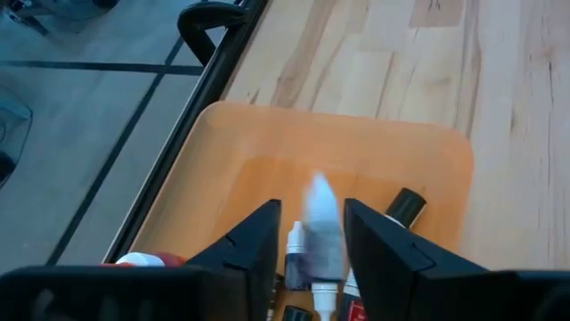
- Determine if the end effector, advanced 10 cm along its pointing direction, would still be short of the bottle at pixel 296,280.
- No.
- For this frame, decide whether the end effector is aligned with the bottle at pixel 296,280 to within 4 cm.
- No.
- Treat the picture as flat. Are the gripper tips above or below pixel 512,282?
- Above.
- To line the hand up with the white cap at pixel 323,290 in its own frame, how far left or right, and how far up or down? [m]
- Right: 0.013 m; down: 0.083 m.
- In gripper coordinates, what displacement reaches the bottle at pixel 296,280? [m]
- Left: 0.004 m; down: 0.082 m; forward: 0.056 m.
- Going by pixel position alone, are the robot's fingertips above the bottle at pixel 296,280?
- Yes.
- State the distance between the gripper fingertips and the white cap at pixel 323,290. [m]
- 0.097 m.
